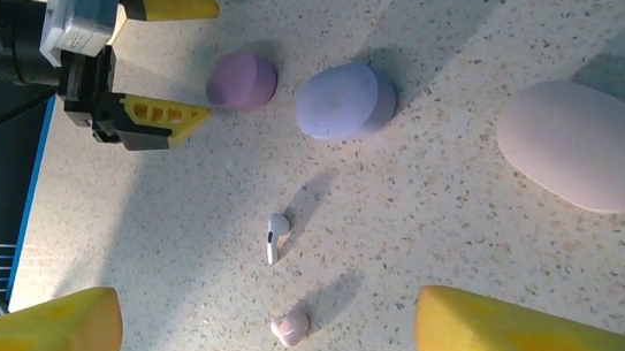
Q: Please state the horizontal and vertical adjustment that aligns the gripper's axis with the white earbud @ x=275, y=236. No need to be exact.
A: Right: 1 centimetre, then down: 11 centimetres.
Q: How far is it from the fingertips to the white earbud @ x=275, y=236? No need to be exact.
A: 20 centimetres.
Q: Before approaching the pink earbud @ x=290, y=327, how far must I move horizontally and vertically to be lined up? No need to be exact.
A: Right: 2 centimetres, then down: 14 centimetres.
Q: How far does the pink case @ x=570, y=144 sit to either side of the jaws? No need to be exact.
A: Right: 12 centimetres.
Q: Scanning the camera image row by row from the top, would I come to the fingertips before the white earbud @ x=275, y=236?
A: No.
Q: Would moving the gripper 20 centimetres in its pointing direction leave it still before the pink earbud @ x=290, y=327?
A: No.
